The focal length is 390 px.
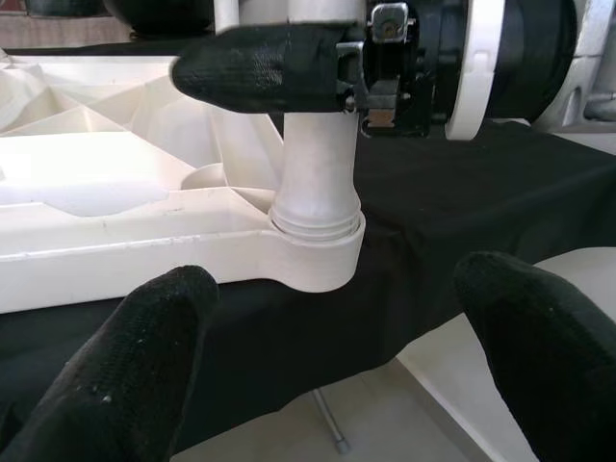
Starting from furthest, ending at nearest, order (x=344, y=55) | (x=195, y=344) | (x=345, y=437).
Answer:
(x=345, y=437)
(x=344, y=55)
(x=195, y=344)

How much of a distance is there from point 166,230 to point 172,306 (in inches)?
5.83

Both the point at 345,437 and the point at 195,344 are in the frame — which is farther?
the point at 345,437

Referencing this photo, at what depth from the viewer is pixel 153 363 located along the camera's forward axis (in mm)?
67

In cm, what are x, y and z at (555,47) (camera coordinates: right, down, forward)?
(7.7, -5.8, 12.2)

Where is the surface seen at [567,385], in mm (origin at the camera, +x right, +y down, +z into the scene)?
(42, 25, 64)

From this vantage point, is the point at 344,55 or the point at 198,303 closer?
the point at 198,303

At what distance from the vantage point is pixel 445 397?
0.840 m

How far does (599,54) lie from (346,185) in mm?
130

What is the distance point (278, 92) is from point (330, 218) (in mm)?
105

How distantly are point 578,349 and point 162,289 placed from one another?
7.6 centimetres

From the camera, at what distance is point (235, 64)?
0.435 feet

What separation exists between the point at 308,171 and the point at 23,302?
0.167m

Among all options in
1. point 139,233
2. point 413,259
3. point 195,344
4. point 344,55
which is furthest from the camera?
point 413,259

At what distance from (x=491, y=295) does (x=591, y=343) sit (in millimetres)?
24

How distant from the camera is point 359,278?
27.3 cm

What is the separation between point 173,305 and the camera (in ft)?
0.258

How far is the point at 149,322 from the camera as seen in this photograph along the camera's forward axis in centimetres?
7.2

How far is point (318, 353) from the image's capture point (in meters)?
0.289

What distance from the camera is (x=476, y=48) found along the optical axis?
4.80 inches

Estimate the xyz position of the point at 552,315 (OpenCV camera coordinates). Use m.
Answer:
(0.043, 0.015, 0.069)

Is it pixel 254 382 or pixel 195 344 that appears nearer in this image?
pixel 195 344

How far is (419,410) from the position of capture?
89.4 centimetres
